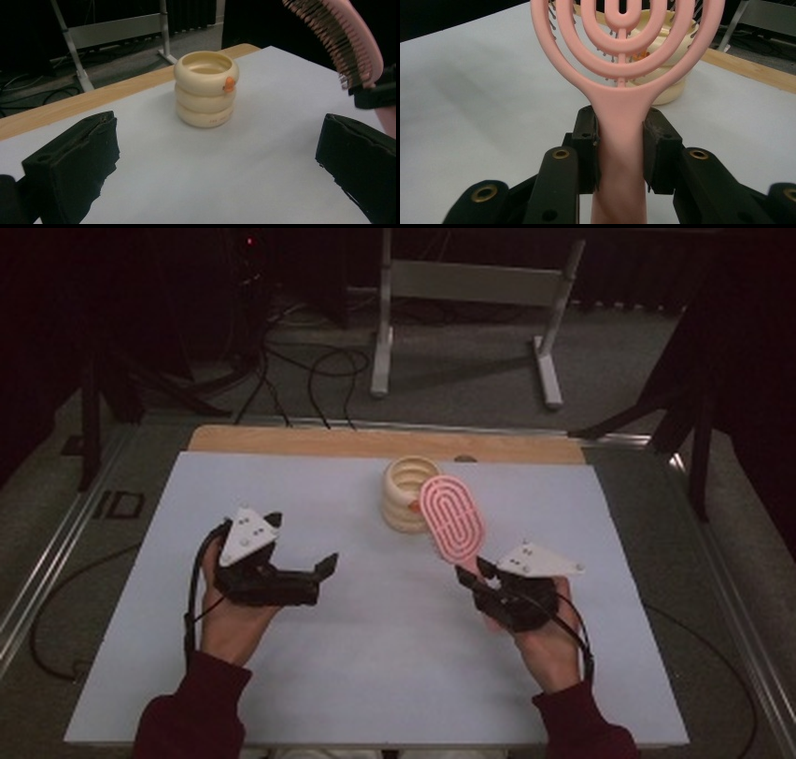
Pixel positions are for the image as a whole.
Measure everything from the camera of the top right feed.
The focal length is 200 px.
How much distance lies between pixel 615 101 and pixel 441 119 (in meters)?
0.287

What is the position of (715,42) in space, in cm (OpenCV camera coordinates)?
(96.6, -56.6, 164.6)

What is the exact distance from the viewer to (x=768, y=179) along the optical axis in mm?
210

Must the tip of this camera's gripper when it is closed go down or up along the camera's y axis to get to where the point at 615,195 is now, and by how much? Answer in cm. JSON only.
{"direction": "down", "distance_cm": 2.4}

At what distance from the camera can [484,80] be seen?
32.2cm

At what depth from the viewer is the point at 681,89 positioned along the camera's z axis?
0.906ft

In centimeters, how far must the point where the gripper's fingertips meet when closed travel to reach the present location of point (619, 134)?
4.0

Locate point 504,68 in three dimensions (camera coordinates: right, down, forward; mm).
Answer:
(-158, -73, 342)

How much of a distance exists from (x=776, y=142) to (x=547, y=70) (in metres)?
0.332

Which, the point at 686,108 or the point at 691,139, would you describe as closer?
the point at 691,139

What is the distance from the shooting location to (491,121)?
0.262 m

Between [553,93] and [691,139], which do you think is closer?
[691,139]

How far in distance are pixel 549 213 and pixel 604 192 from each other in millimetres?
31

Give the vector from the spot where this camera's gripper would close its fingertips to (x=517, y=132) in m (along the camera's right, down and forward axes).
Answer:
(-0.107, 0.019, 0.139)

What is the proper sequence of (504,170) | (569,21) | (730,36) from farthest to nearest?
(730,36), (504,170), (569,21)

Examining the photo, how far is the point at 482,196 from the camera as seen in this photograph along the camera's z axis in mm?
56

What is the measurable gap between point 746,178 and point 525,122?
10.23 inches

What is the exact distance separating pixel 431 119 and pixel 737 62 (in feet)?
1.716

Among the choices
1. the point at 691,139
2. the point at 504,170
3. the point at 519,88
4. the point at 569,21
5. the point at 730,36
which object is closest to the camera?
the point at 569,21

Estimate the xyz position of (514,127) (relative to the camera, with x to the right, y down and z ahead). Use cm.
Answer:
(-10.5, 2.0, 25.6)

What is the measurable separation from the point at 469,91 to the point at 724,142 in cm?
35.5

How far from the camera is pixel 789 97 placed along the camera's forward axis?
29.8 centimetres

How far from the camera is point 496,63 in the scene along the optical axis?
352 millimetres

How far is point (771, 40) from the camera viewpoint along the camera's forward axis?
1659 mm

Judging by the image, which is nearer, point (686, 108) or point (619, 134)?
point (619, 134)

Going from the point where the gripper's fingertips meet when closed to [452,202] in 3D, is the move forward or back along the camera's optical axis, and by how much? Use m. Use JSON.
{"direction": "forward", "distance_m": 0.080}

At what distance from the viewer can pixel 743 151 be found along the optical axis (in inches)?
9.19
